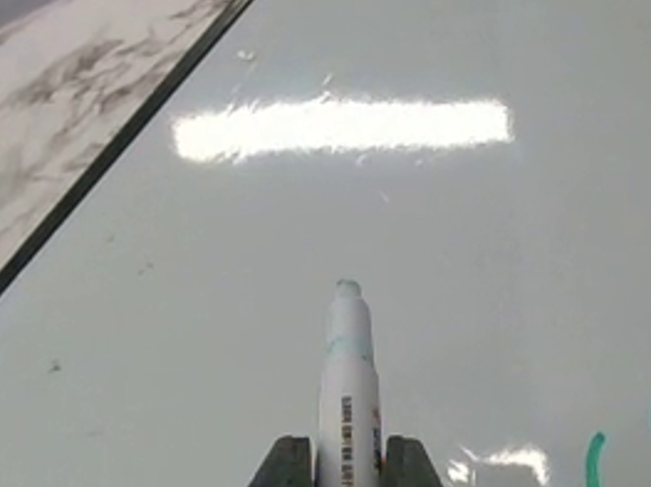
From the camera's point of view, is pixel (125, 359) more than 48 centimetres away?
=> nope
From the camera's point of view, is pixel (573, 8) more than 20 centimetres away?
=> yep
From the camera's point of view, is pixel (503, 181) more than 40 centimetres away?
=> nope
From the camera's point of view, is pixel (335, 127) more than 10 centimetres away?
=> yep
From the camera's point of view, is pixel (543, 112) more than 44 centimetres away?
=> nope
